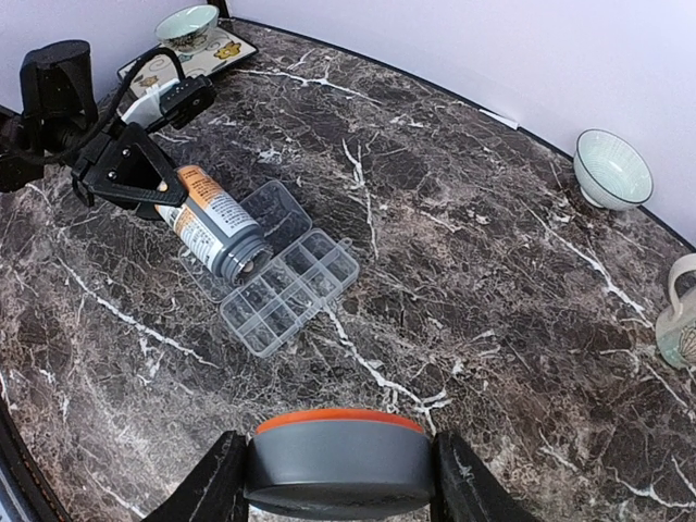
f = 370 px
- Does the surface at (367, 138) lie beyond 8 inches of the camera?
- Yes.
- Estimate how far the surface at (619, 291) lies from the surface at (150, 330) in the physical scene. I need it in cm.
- 50.8 centimeters.
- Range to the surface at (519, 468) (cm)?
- 26.8 centimeters.
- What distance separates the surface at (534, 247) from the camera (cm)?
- 36.6 centimeters.
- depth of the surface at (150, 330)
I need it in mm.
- 345 millimeters.
